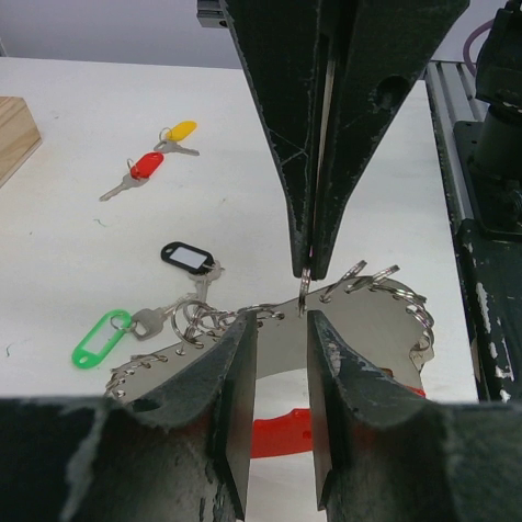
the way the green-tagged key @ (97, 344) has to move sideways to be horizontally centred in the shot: right.
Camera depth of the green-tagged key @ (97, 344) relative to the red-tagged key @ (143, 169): closer.
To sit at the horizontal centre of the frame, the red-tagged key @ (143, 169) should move right.
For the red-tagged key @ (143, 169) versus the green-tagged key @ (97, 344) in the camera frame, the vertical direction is up.
